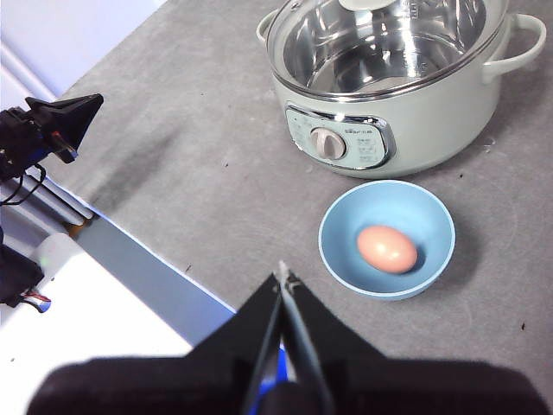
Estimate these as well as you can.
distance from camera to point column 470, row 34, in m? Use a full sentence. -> Looking through the camera, point column 470, row 34 is about 0.40 meters away.
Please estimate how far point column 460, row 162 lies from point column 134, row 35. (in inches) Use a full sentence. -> The actual distance between point column 460, row 162 and point column 134, row 35 is close to 29 inches.
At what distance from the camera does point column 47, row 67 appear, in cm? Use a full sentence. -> The distance from the camera to point column 47, row 67 is 137 centimeters.
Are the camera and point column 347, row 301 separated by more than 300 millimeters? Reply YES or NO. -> YES
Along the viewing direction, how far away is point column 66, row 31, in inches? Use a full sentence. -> Along the camera's viewing axis, point column 66, row 31 is 52 inches out.
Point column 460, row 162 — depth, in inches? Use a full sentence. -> The camera sees point column 460, row 162 at a depth of 17 inches.
